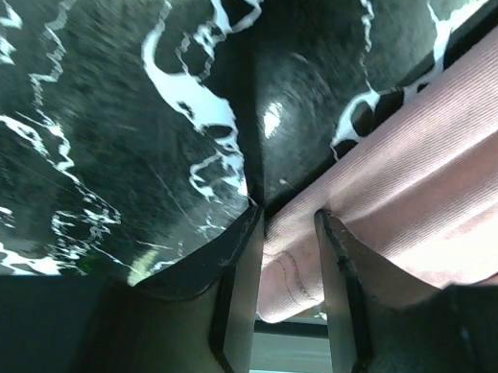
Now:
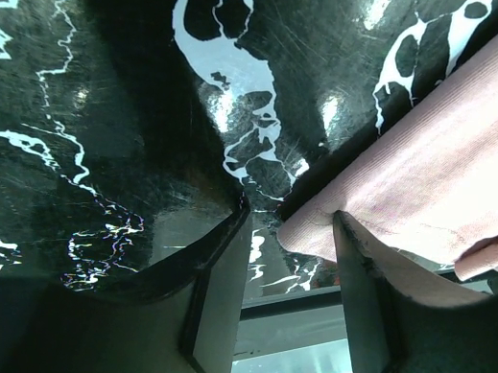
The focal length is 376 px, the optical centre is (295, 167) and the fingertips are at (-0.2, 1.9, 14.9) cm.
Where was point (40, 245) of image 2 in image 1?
[29, 216]
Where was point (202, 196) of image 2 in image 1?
[172, 204]
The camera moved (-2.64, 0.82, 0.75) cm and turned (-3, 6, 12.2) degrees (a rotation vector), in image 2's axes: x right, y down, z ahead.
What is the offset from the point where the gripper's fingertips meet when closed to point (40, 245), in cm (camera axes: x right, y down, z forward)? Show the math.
Match in image 1: (29, 216)
Lens distortion: small
With the camera's turn undone = (29, 216) rotated by (3, -6, -12.2) degrees = (-16, 263)
Shift in x = -16 - 40 = -56 px
Pixels from centre = -16 - 295 = -311 px
Depth = (focal length * move right - pixels from centre * move ahead) / shift = (376 * (-2.64) - (-311) * 0.75) / (-56) = (-992.64 - (-233.25)) / (-56) = -759.39 / (-56) = 13.6 cm
Right of the camera = (x - centre x) * depth / focal length = (40 - 295) * 13.6 / 376 = -9.2 cm
Down from the camera = (y - centre y) * depth / focal length = (245 - 167) * 13.6 / 376 = 2.8 cm
Offset = (right, down, depth) - fingertips = (-9.2, 2.8, 13.6) - (-0.2, 1.9, 14.9) = (-9.0, 0.9, -1.3) cm
Between the fingers? no
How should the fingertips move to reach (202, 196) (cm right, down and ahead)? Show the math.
Match in image 1: (172, 204)
Lens distortion: small
With the camera's turn undone = (172, 204) rotated by (3, -6, -12.2) degrees = (137, 216)
Shift in x = 137 - 202 = -65 px
Pixels from centre = 137 - 295 = -158 px
Depth = (focal length * move right - pixels from centre * move ahead) / shift = (376 * (-2.64) - (-158) * 0.75) / (-65) = (-992.64 - (-118.5)) / (-65) = -874.14 / (-65) = 13.4 cm
Right of the camera = (x - centre x) * depth / focal length = (202 - 295) * 13.4 / 376 = -3.3 cm
Down from the camera = (y - centre y) * depth / focal length = (196 - 167) * 13.4 / 376 = 1.0 cm
Offset = (right, down, depth) - fingertips = (-3.3, 1.0, 13.4) - (-0.2, 1.9, 14.9) = (-3.1, -0.9, -1.5) cm
Between the fingers? maybe
